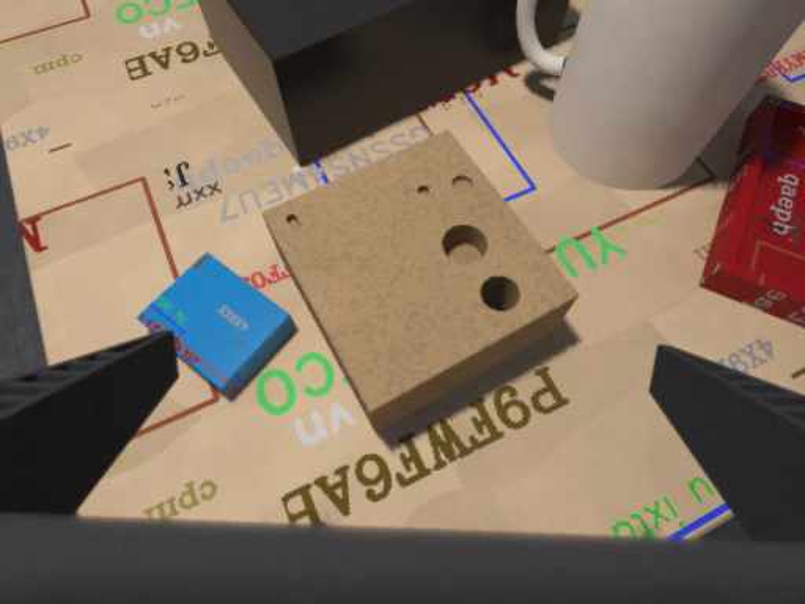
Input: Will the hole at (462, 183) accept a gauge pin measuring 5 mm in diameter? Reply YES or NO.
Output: YES.
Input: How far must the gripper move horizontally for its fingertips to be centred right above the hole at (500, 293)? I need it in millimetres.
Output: 70
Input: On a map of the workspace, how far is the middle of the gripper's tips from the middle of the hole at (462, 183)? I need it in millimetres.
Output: 118
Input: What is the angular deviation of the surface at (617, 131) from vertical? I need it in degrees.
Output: 1
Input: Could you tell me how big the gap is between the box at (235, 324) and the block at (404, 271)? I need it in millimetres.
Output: 9
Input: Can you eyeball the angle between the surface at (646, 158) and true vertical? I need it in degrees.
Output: 1
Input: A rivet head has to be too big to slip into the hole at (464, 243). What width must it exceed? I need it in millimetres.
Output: 20
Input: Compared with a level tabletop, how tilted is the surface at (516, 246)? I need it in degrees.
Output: 0
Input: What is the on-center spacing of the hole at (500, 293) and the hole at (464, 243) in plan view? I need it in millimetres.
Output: 28
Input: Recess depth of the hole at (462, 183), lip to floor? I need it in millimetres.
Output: 3
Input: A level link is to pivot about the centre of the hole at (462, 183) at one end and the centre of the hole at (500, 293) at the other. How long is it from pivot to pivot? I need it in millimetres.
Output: 59
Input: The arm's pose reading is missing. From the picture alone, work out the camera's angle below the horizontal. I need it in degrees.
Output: 65
